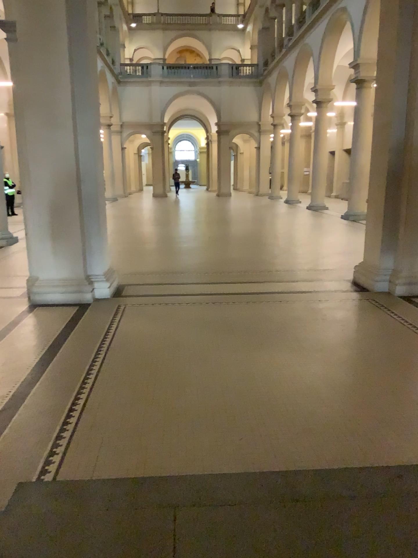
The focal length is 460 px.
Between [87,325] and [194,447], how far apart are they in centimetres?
238

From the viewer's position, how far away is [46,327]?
4.57 meters

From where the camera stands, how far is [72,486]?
2.27 m

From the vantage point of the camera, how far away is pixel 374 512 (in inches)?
82.5

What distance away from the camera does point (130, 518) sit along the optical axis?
2062 mm

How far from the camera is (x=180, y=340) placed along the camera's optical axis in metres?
4.22

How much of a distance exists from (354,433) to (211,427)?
2.76 ft

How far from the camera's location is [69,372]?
3533 millimetres

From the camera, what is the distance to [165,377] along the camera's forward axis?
3467 millimetres

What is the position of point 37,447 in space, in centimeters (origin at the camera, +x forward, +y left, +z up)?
(258, 95, -97)

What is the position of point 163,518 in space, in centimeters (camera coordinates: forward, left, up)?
(206, 20, -109)

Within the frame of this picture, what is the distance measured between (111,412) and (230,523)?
1.19m

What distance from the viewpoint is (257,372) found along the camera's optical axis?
139 inches

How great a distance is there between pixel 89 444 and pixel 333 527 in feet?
4.47

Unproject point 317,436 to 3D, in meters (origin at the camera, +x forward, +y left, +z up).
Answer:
(2.68, -0.64, -0.94)

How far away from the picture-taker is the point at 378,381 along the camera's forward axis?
11.0ft

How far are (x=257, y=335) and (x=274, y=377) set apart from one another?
89 cm
